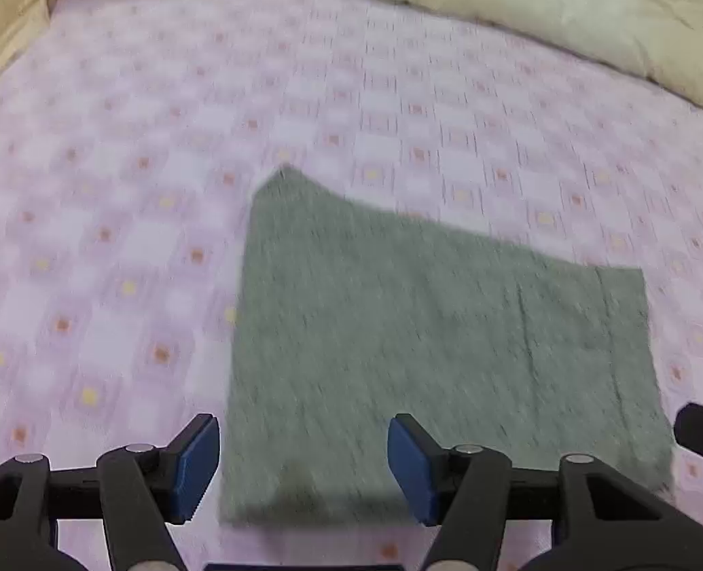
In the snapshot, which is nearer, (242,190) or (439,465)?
(439,465)

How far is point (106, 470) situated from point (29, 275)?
0.313 m

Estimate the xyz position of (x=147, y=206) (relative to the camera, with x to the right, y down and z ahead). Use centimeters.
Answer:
(-16.0, -6.5, 37.9)

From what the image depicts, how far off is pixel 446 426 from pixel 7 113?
0.534 m

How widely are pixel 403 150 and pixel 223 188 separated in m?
0.162

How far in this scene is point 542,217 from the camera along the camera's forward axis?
0.419 m

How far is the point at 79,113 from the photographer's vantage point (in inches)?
17.54

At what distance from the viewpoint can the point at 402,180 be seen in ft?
1.382

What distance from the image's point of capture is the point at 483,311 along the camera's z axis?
342 mm

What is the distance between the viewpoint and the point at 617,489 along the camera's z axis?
0.280 ft

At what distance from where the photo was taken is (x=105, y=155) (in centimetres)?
41.2

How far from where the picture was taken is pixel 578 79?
59.2 cm

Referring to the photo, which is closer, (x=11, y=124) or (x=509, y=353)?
(x=509, y=353)

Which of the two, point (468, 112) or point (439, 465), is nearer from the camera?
point (439, 465)

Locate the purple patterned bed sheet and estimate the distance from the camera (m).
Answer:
(97, 272), 0.338 m

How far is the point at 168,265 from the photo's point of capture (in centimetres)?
34.8

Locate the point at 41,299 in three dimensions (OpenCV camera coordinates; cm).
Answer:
(-22.3, 0.6, 32.0)

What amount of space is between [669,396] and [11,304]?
497 mm

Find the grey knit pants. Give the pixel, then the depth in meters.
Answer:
(437, 354), 0.320 meters
